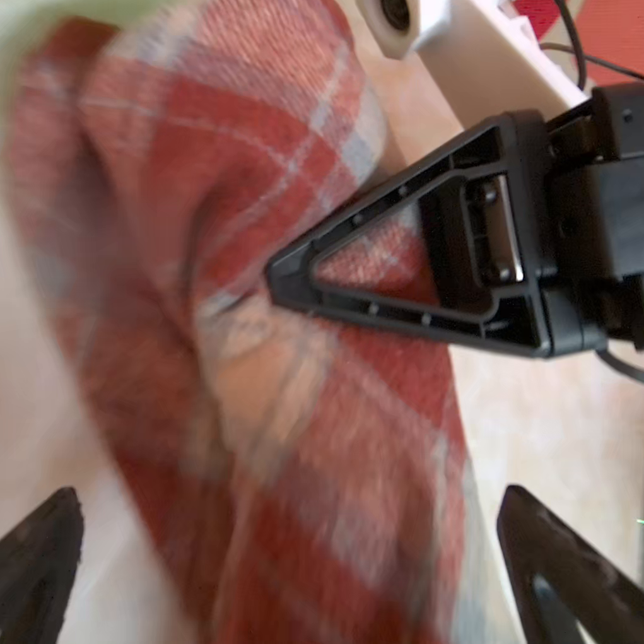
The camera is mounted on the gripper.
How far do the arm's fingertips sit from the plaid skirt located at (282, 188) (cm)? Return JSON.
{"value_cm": 7.4}

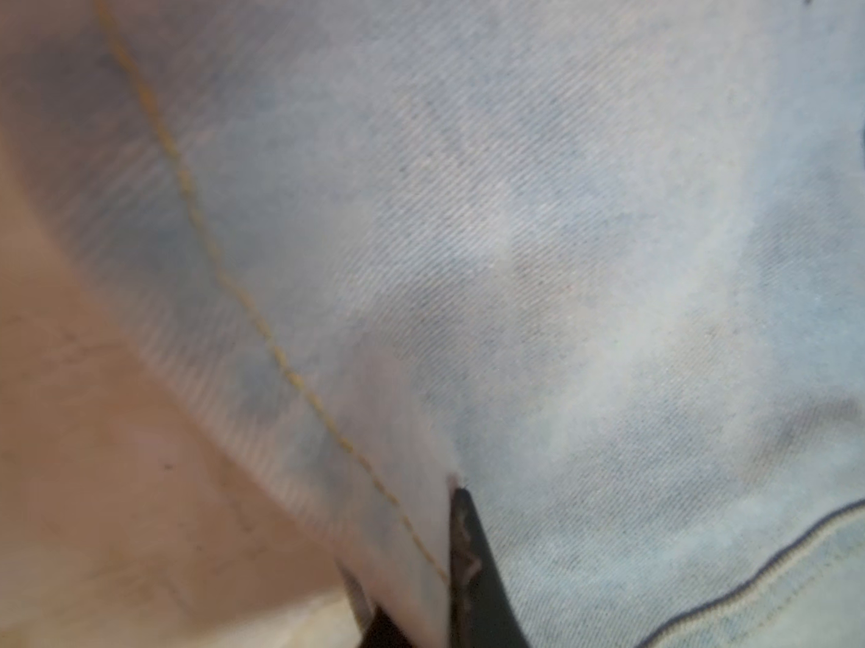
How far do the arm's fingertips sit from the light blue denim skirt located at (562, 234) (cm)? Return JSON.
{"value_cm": 6.4}

